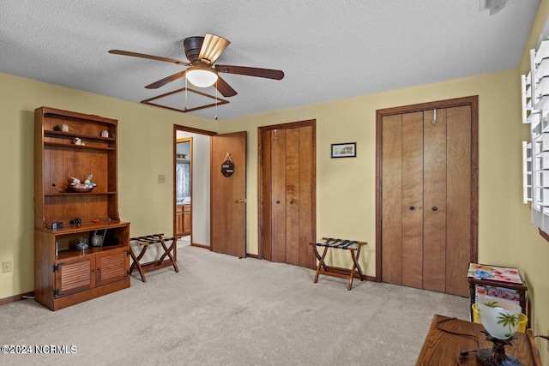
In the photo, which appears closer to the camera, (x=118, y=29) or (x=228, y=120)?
(x=118, y=29)

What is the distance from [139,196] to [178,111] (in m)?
1.44

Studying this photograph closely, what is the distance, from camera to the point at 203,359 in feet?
6.94

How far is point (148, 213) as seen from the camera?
4344mm

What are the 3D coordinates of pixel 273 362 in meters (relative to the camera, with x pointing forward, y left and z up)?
(2.09, 0.01, -1.23)

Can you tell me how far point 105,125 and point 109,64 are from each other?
1.16 metres

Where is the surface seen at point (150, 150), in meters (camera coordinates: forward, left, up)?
(4.35, 1.78, 0.47)

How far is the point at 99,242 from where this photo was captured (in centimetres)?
353

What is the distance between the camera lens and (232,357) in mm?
2135

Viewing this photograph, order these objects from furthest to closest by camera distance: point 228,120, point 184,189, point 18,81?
1. point 184,189
2. point 228,120
3. point 18,81

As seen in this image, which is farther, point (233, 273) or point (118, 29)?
point (233, 273)

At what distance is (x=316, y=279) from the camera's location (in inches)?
146

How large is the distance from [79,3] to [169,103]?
2.36 metres

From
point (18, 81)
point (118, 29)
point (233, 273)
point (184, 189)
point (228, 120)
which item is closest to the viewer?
point (118, 29)

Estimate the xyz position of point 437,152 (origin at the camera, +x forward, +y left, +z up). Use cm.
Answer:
(338, -181, 34)

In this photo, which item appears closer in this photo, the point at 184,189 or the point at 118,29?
the point at 118,29

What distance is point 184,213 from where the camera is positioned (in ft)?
22.6

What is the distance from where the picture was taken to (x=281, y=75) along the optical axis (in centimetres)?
229

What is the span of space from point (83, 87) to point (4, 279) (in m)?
2.21

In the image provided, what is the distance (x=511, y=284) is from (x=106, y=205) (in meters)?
4.26

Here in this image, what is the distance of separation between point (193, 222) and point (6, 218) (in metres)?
3.11

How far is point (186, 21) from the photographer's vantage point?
2.07 m

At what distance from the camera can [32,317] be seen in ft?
9.10
